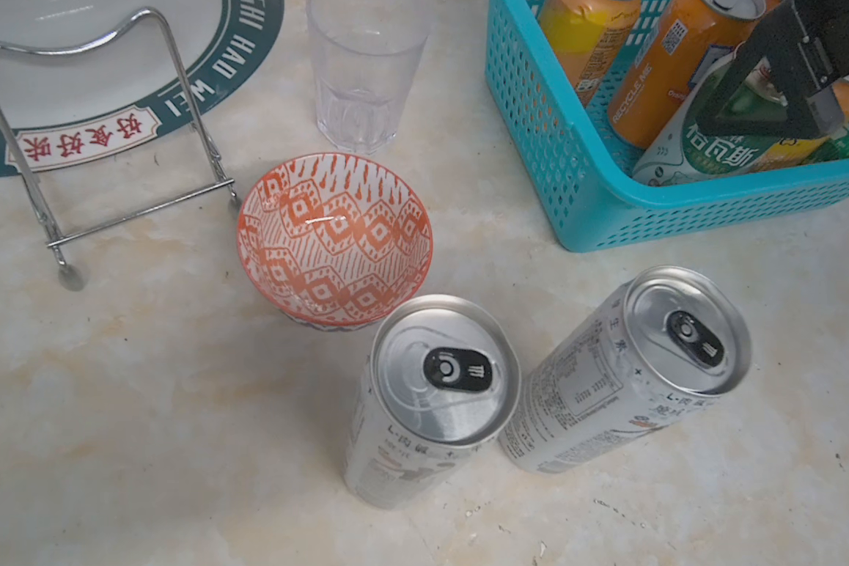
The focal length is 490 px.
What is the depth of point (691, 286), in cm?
20.1
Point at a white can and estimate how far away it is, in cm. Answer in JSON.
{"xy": [652, 358], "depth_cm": 18.7}
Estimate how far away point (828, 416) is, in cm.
35.7
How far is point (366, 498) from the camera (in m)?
0.267
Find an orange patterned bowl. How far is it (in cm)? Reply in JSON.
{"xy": [334, 223], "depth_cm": 33.6}
